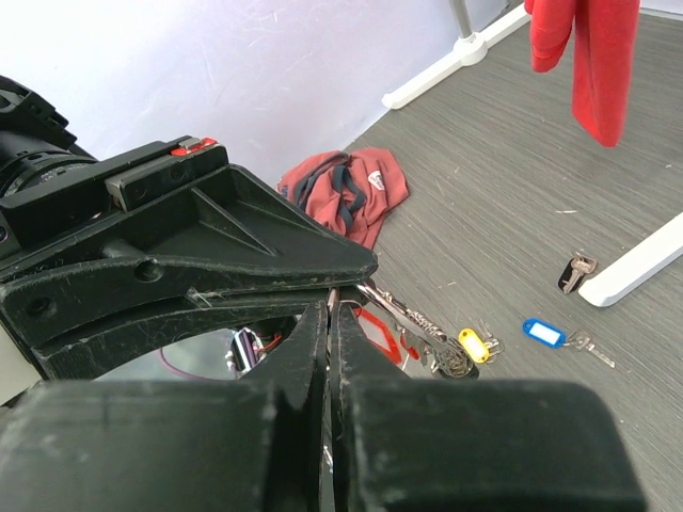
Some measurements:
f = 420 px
**Question:** What's the distance from my viewpoint to the point at (162, 483)? Reply in plain English.
**Answer:** Looks like 30 millimeters.

**Question:** Tell me the distance between the camera and the point at (280, 352). Reply in plain English.
**Answer:** 96 millimeters, roughly.

**Question:** How far away from the viewer does the point at (296, 350) sit? Reply in plain English.
**Answer:** It's about 98 millimeters away.

**Question:** depth of the point at (370, 289)
Reply in plain English.
**Answer:** The point at (370, 289) sits about 159 millimeters away.

**Question:** Report the depth value at the point at (545, 403). Reply in plain English.
**Answer:** Depth: 34 millimeters.

